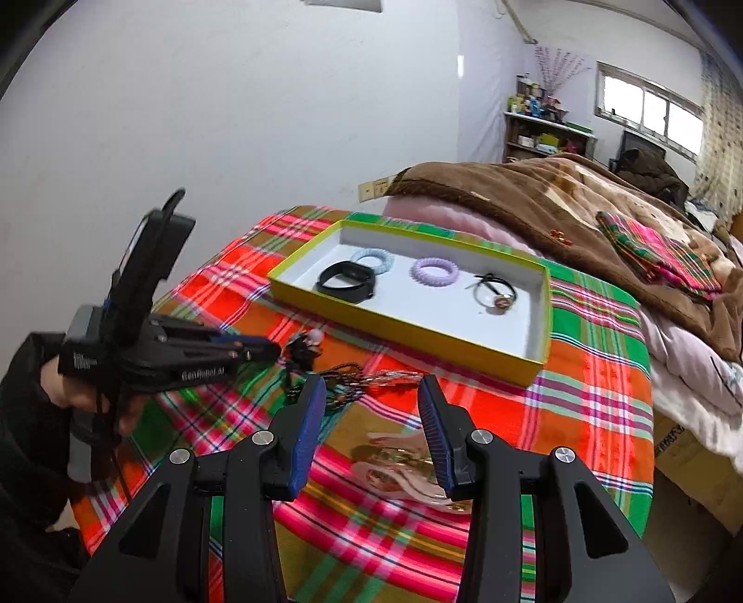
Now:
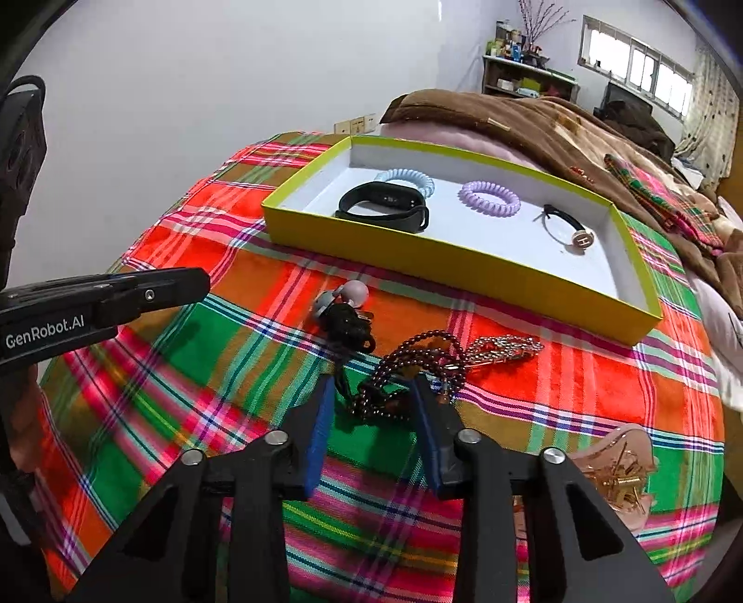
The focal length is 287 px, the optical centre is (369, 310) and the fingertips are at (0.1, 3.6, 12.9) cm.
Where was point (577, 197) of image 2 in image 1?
[516, 265]
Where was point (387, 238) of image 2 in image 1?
[339, 306]
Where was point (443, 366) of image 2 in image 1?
[349, 382]
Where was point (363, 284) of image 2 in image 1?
[321, 331]
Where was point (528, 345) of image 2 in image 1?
[413, 377]
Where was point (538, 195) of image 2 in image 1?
[481, 266]
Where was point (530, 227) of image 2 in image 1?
[460, 294]
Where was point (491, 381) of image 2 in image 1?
[385, 396]
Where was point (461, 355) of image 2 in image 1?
[362, 376]
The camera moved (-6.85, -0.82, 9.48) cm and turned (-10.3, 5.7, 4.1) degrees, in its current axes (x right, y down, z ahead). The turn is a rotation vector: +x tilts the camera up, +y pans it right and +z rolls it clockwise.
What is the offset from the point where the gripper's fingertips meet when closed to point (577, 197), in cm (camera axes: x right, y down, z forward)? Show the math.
Same point in image 1: (516, 265)
Lens distortion: too large to triangulate
Depth ~ 20.5 cm
Right of the camera ~ 20.0 cm
Down from the camera ~ -10.9 cm
From the fingertips = (right, down, depth) - fingertips = (20.0, -10.9, 20.5) - (0.1, 3.6, 12.9) = (19.9, -14.5, 7.6) cm
Between the fingers? no
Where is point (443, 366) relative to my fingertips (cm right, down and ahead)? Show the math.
Same point in image 1: (349, 382)
Lens distortion: small
With the camera's turn undone = (349, 382) rotated by (10.3, -5.7, -4.1) degrees = (324, 332)
Parallax in x = 324 - 443 = -119 px
Pixels from centre = 324 - 369 = -45 px
Depth = (focal length * move right - pixels from centre * move ahead) / parallax = (287 * (-6.85) - (-45) * 9.48) / (-119) = (-1965.95 - (-426.6)) / (-119) = -1539.35 / (-119) = 12.9 cm
Right of the camera = (x - centre x) * depth / focal length = (443 - 369) * 12.9 / 287 = 3.3 cm
Down from the camera = (y - centre y) * depth / focal length = (366 - 310) * 12.9 / 287 = 2.5 cm
From the fingertips = (right, down, depth) - fingertips = (3.3, 2.5, 12.9) - (0.1, 3.6, 12.9) = (3.2, -1.1, 0.0) cm
Between the fingers? maybe
